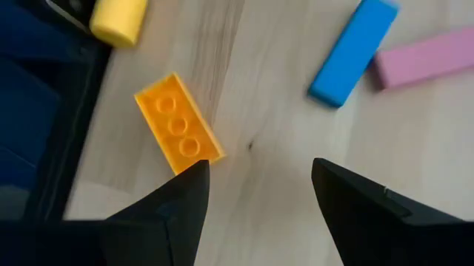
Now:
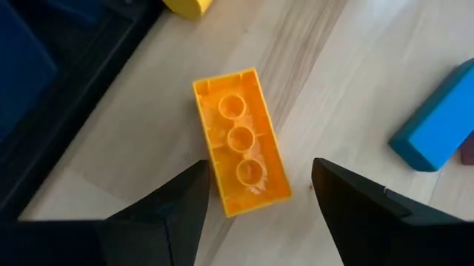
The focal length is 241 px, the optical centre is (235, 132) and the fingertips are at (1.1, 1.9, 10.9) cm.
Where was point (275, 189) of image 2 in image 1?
[207, 153]
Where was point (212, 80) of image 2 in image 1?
[147, 90]
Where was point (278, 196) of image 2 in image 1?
[211, 158]
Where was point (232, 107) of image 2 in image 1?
[167, 106]
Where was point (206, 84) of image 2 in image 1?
[144, 95]
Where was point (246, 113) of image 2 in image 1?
[177, 107]
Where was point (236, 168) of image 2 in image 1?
[179, 147]
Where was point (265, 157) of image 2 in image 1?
[197, 133]
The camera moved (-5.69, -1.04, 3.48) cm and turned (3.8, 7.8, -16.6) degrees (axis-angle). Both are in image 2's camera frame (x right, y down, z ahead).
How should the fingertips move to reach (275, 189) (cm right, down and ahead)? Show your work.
Same point in image 1: (207, 153)
Lens distortion: small
Without the rotation = (207, 153) rotated by (-3.8, -7.8, 16.6) degrees = (166, 156)
Shift in x = 166 - 275 = -109 px
Pixels from centre = 166 - 235 = -69 px
Depth = (focal length × move right - pixels from centre × move ahead) / shift = (241 × (-5.69) - (-69) × 3.48) / (-109) = (-1371.29 - (-240.12)) / (-109) = -1131.17 / (-109) = 10.4 cm
Right of the camera = (x - centre x) × depth / focal length = (275 - 235) × 10.4 / 241 = 1.7 cm
Down from the camera = (y - centre y) × depth / focal length = (189 - 132) × 10.4 / 241 = 2.5 cm
Offset = (right, down, depth) - fingertips = (1.7, 2.5, 10.4) - (1.1, 1.9, 10.9) = (0.6, 0.6, -0.5) cm
Between the fingers? yes
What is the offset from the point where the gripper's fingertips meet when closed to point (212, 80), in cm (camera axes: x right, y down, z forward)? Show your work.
Same point in image 1: (147, 90)
Lens distortion: small
Without the rotation = (147, 90) rotated by (-3.8, -7.8, 16.6) degrees = (124, 75)
Shift in x = 124 - 212 = -88 px
Pixels from centre = 124 - 235 = -111 px
Depth = (focal length × move right - pixels from centre × move ahead) / shift = (241 × (-5.69) - (-111) × 3.48) / (-88) = (-1371.29 - (-386.28)) / (-88) = -985.01 / (-88) = 11.2 cm
Right of the camera = (x - centre x) × depth / focal length = (212 - 235) × 11.2 / 241 = -1.1 cm
Down from the camera = (y - centre y) × depth / focal length = (80 - 132) × 11.2 / 241 = -2.4 cm
Offset = (right, down, depth) - fingertips = (-1.1, -2.4, 11.2) - (1.1, 1.9, 10.9) = (-2.2, -4.3, 0.3) cm
Between the fingers? no
